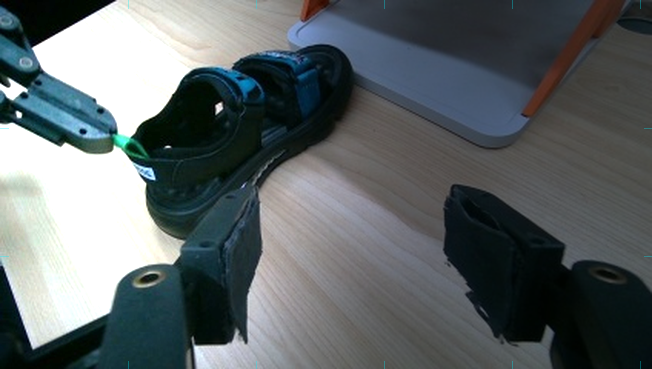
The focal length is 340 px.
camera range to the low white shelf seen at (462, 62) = 11 in
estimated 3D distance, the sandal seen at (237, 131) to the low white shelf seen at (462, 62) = 8 in
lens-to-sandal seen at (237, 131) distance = 8 in
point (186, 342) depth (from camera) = 2 in
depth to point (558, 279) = 3 in
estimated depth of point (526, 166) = 9 in
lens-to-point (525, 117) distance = 9 in
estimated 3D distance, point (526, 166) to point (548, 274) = 7 in
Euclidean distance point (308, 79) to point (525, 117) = 6 in
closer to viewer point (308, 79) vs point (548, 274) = point (548, 274)
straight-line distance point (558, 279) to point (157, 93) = 15 in
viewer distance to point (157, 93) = 14 in
